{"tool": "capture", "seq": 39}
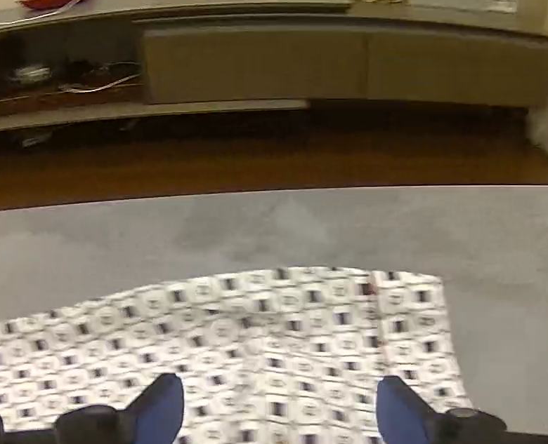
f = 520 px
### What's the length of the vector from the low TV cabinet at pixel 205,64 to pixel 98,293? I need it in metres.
1.13 meters

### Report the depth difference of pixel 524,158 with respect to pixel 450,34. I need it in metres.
0.21 meters

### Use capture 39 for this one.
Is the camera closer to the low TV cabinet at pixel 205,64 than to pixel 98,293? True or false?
False

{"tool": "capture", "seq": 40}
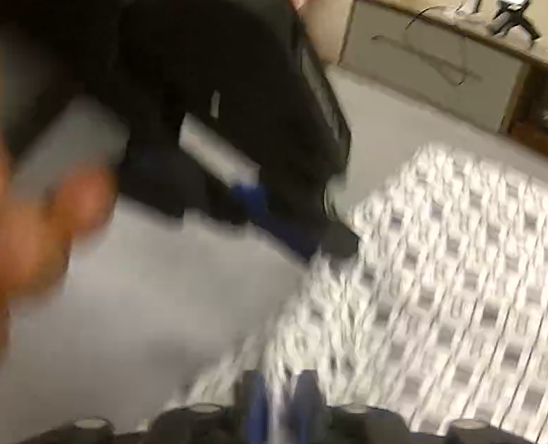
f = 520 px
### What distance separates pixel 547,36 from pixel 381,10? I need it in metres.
0.58 meters

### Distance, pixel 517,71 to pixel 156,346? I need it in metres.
1.43 meters

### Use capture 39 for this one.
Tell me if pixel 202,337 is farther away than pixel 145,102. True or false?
False

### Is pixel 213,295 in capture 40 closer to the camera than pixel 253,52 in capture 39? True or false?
True

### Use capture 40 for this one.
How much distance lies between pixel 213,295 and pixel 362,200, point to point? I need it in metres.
0.13 meters

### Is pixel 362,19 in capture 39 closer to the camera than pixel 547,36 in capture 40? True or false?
True

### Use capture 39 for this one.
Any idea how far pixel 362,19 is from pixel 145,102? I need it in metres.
0.61 meters

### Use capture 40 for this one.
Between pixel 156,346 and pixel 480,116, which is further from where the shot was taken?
Pixel 480,116

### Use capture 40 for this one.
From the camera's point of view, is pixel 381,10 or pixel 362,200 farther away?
Pixel 381,10

